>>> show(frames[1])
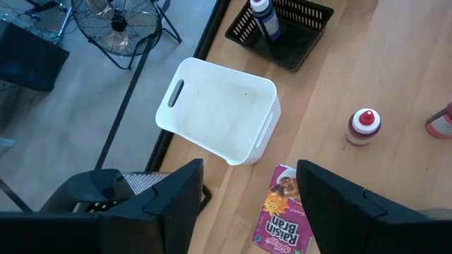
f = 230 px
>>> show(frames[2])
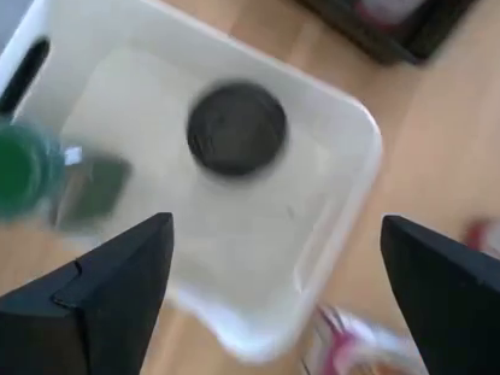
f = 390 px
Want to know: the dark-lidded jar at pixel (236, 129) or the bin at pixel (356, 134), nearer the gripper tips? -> dark-lidded jar
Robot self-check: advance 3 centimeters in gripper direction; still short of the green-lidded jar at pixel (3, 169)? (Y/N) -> Y
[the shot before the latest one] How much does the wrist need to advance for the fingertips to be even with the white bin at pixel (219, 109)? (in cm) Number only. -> 34
